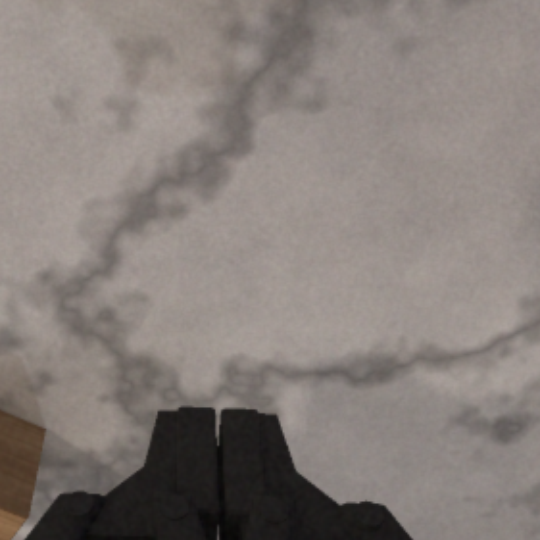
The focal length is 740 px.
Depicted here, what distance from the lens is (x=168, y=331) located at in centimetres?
20.2

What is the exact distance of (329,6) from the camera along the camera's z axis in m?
0.158

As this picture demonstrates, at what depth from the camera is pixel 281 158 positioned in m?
0.177

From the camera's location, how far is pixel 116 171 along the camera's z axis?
0.174 meters

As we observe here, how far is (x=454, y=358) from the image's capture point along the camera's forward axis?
0.718 feet

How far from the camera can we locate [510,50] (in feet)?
0.556

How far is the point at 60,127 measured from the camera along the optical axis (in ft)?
0.543
